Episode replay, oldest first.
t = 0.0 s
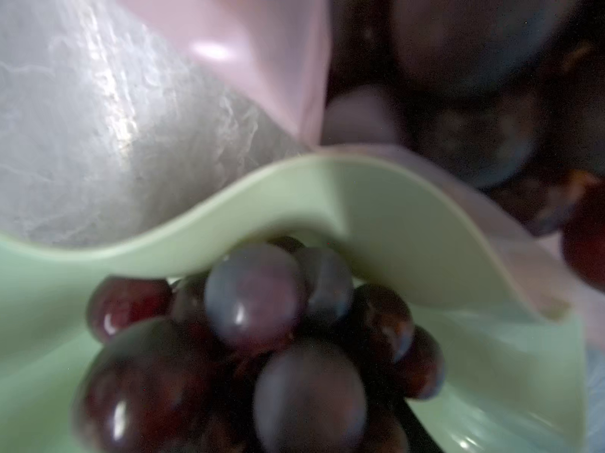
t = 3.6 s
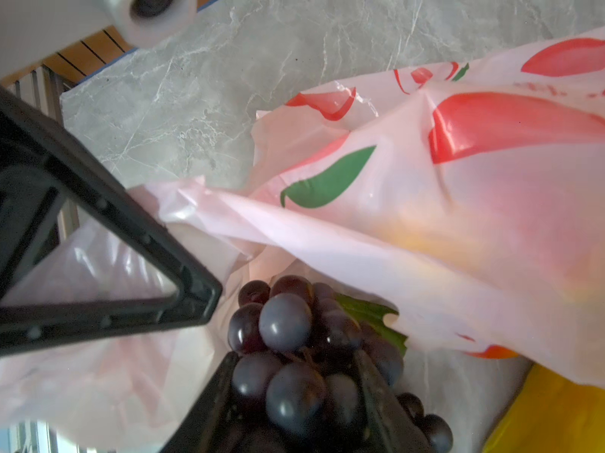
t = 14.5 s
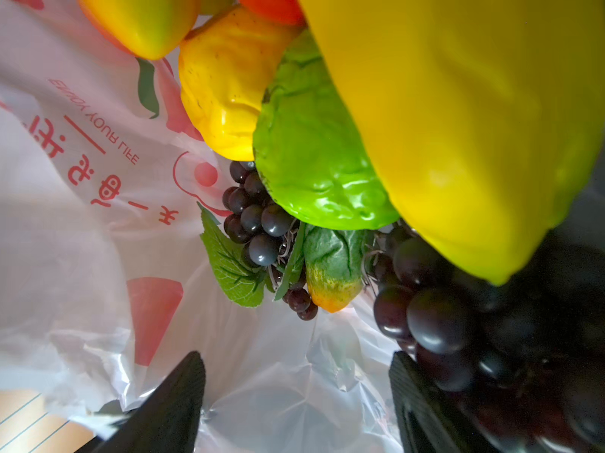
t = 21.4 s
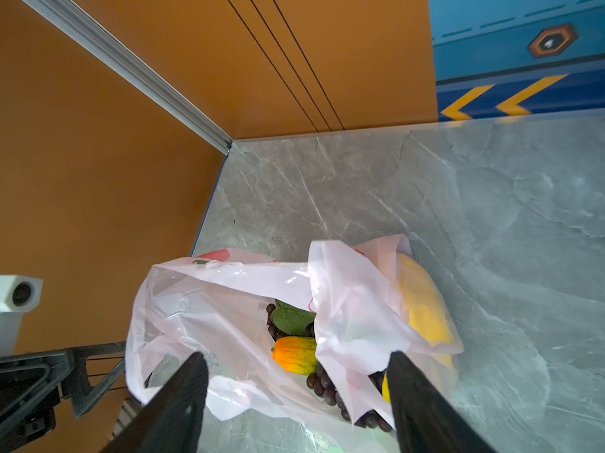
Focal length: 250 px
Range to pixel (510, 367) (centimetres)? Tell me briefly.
The depth is 33.4 cm.

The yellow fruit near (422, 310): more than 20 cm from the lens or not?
Yes.

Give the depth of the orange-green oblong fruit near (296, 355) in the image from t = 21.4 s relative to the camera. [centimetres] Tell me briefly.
Depth: 36.1 cm.

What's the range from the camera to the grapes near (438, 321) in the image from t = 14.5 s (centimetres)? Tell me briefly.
Close to 7.6 cm.

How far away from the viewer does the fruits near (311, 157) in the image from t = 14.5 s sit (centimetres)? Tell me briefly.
I'd estimate 7.8 cm.

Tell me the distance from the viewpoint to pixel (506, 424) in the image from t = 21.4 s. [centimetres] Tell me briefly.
Its depth is about 32.1 cm.

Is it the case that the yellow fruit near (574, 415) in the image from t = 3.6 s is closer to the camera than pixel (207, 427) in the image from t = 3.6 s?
No.

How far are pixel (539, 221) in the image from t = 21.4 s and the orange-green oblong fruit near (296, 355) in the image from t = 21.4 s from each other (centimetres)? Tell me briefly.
That's roughly 38.9 cm.

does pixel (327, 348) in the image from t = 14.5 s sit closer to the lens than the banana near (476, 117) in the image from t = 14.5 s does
No.

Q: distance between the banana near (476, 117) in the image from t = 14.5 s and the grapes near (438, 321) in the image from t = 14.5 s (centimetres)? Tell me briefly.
I get 5.4 cm.

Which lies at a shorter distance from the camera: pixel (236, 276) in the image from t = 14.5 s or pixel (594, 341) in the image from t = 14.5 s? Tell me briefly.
Pixel (594, 341) in the image from t = 14.5 s sits closer.

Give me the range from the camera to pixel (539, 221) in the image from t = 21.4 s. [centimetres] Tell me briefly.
Somewhere near 36.4 cm.

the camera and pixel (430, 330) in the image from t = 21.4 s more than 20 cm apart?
Yes.

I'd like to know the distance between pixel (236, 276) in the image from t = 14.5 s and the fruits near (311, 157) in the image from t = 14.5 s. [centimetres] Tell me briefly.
The distance is about 10.7 cm.

